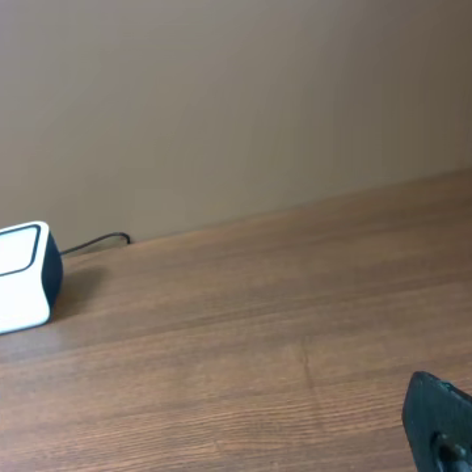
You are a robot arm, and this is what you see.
What's the left-right separation from the fingertips to the white barcode scanner?

Maybe 21.0 centimeters left.

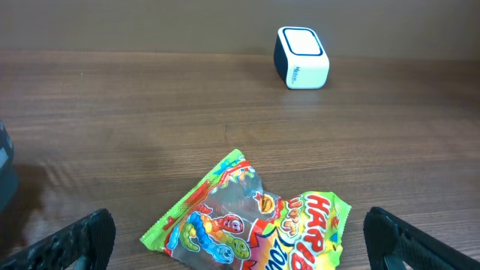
What's the left-right separation from the fingertips to the gummy-worm bag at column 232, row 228?

Maybe 0.6 centimeters left.

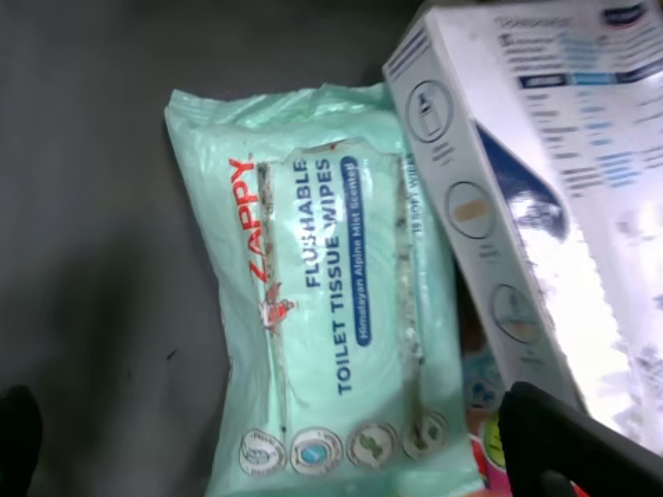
What's the left-right separation from the fingertips to the teal wipes packet?

Maybe 2.1 centimeters right.

